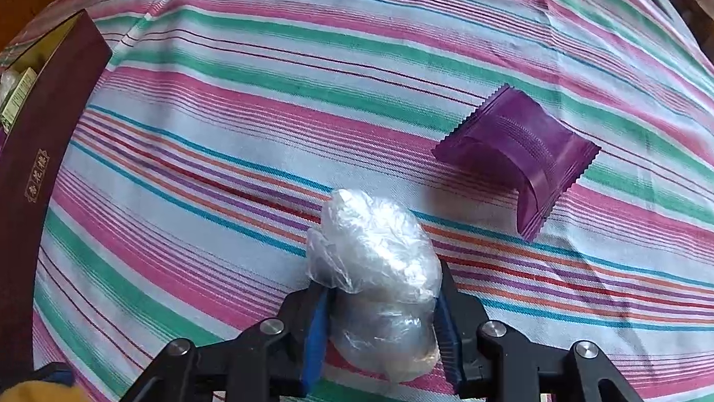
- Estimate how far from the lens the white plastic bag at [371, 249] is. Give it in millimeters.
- Around 85 mm
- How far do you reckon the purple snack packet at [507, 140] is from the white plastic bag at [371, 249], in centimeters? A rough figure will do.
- Around 8 cm
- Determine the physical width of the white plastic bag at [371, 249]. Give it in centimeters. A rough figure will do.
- Around 3 cm
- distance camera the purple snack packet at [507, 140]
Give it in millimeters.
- Around 124 mm
